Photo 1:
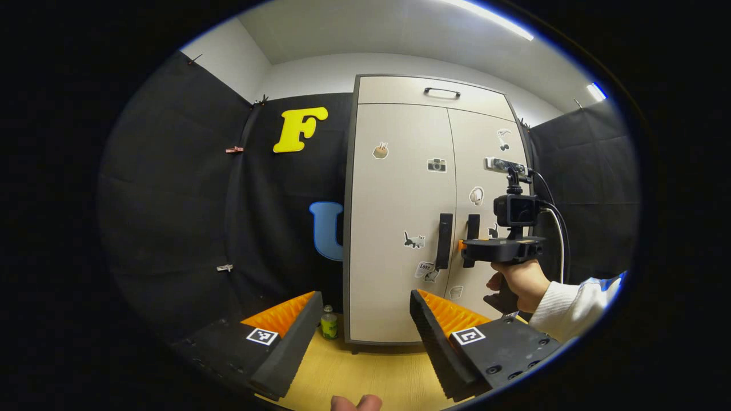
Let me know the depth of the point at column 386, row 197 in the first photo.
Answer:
43.4 centimetres.
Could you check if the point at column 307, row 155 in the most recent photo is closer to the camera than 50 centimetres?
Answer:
Nope.
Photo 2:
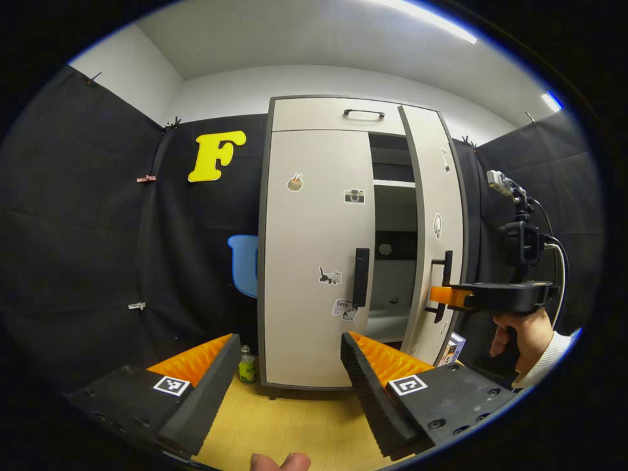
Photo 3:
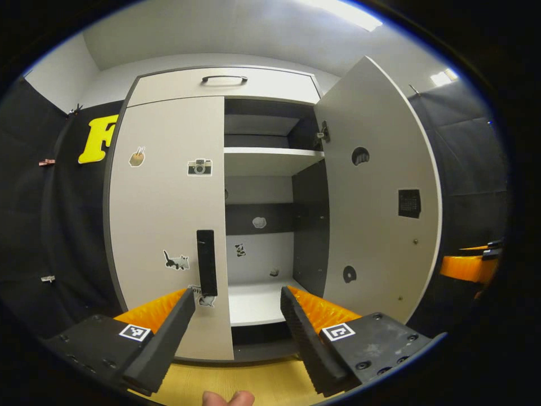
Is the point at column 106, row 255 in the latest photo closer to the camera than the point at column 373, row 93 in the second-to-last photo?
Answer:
Yep.
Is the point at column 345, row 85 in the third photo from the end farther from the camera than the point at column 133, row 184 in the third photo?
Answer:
Yep.
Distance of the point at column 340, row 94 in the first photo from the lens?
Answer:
87.4 centimetres.
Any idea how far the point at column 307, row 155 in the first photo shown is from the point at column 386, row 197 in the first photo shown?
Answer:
62.3 centimetres.
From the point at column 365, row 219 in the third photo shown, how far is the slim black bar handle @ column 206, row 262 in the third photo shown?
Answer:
28.7 centimetres.
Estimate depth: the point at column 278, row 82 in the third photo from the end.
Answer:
95.9 centimetres.
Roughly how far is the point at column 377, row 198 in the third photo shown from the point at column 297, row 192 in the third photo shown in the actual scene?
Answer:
41.0 centimetres.
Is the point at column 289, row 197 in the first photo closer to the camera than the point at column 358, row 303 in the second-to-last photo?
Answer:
Nope.
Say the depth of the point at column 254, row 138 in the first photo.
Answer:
86.0 centimetres.
